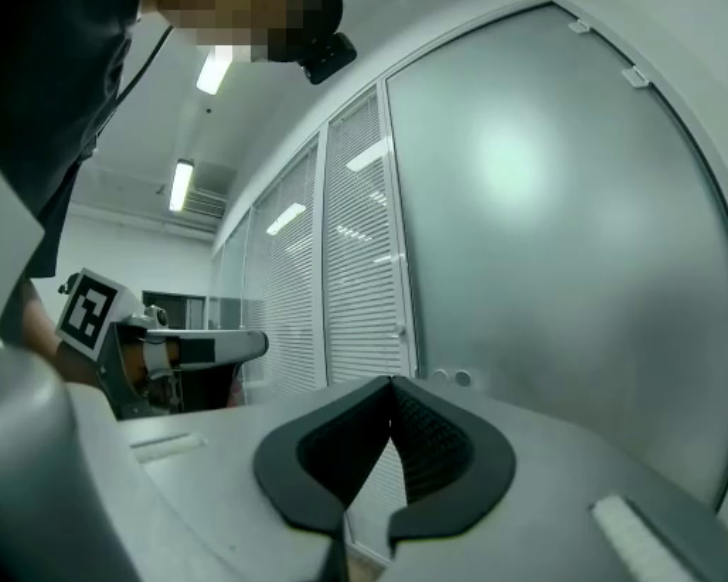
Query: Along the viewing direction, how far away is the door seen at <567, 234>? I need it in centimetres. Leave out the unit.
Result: 30.0
